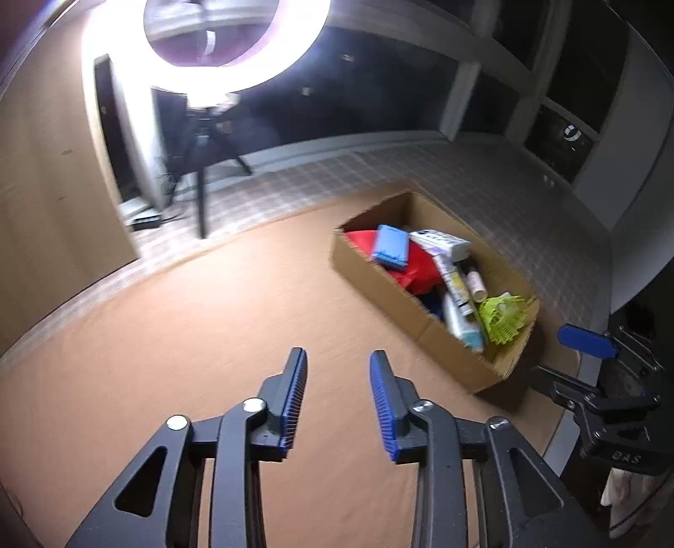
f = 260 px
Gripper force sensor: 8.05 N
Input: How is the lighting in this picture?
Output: Bright, overexposed glare at the top, dim toward the edges
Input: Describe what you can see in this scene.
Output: Two dark gripper fingers with blue ridged pads reach over a brown surface. Beyond them is an open cardboard box filled with assorted items, including something red, a blue packet and a yellow-green shuttlecock-like object. A lit ring light on a black tripod stands near dark windows in the background, and part of another gripper shows on the right.
Input: Figure out whether the spot at pixel (308, 490) or the open brown mat seen at (190, 316) is nearer the camera. Return JSON.
Output: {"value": "spot at pixel (308, 490)"}
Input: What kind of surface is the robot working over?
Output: It is working over a smooth, plain brown surface.
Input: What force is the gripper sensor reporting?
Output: The gripper force sensor is reporting 8.05 N.
Input: Between the small bottle seen at (475, 283) and the spot at pixel (203, 382), which is further from where the shot was taken? Return JSON.
Output: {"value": "small bottle seen at (475, 283)"}
Input: what depth is the yellow-green shuttlecock seen at (504, 318) at
Use centimeters. Return JSON.
Output: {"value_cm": 27.5}
